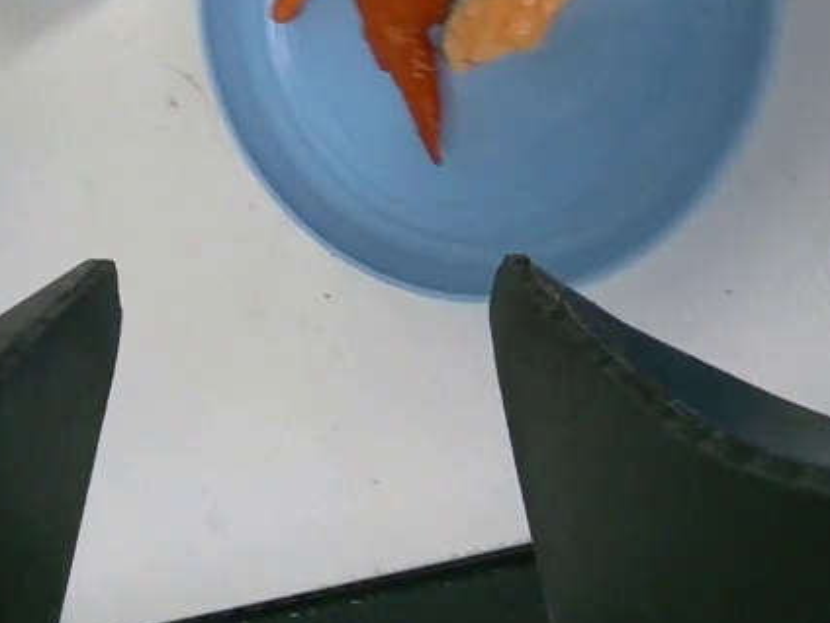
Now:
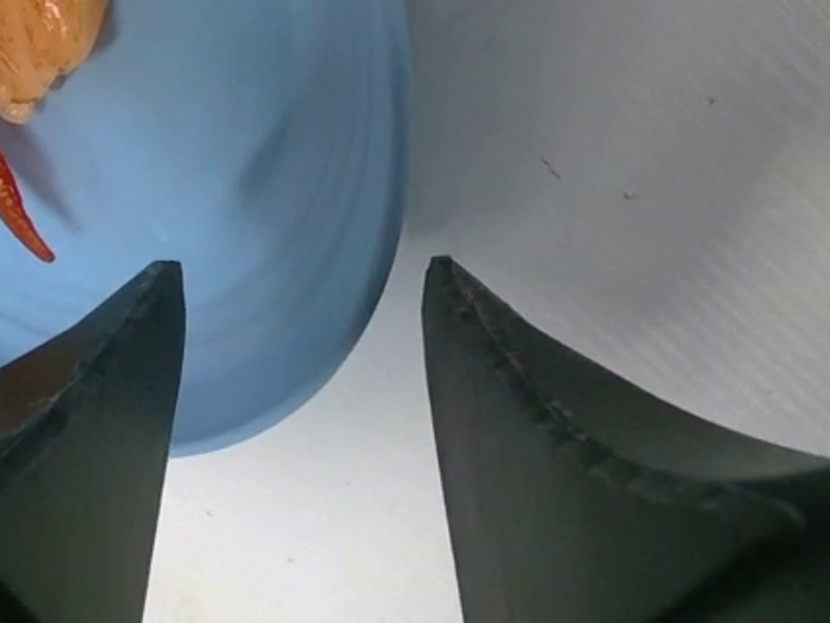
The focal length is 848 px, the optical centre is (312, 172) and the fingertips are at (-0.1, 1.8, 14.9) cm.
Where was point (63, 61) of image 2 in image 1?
[518, 45]
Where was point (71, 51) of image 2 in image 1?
[525, 42]
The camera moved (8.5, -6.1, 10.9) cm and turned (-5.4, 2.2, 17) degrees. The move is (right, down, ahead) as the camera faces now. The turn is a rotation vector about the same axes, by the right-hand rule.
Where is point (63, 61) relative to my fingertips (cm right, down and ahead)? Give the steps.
Match in image 1: (518, 45)
Lens distortion: small
Without the rotation = (518, 45) rotated by (5.4, -2.2, -17) degrees = (430, -87)
Shift in x = 430 − 63 = 367 px
Pixels from centre = 430 − 312 = 118 px
Depth = (focal length × move right − pixels from centre × move ahead) / shift = (848 × 8.5 − 118 × 10.9) / 367 = (7208 − 1286.2) / 367 = 5921.8 / 367 = 16.1 cm
Right of the camera = (x − centre x) × depth / focal length = (63 − 312) × 16.1 / 848 = -4.7 cm
Down from the camera = (y − centre y) × depth / focal length = (61 − 172) × 16.1 / 848 = -2.1 cm
Offset = (right, down, depth) − fingertips = (-4.7, -2.1, 16.1) − (-0.1, 1.8, 14.9) = (-4.6, -3.9, 1.2) cm
If I closed now, would that point be between the fingertips? no
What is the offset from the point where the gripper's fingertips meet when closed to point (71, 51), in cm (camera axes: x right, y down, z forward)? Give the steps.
Match in image 1: (525, 42)
Lens distortion: small
Without the rotation = (525, 42) rotated by (5.4, -2.2, -17) degrees = (436, -92)
Shift in x = 436 − 71 = 365 px
Pixels from centre = 436 − 312 = 124 px
Depth = (focal length × move right − pixels from centre × move ahead) / shift = (848 × 8.5 − 124 × 10.9) / 365 = (7208 − 1351.6) / 365 = 5856.4 / 365 = 16.0 cm
Right of the camera = (x − centre x) × depth / focal length = (71 − 312) × 16.0 / 848 = -4.5 cm
Down from the camera = (y − centre y) × depth / focal length = (51 − 172) × 16.0 / 848 = -2.3 cm
Offset = (right, down, depth) − fingertips = (-4.5, -2.3, 16.0) − (-0.1, 1.8, 14.9) = (-4.4, -4.1, 1.1) cm
If I closed now, would that point be between the fingertips? no
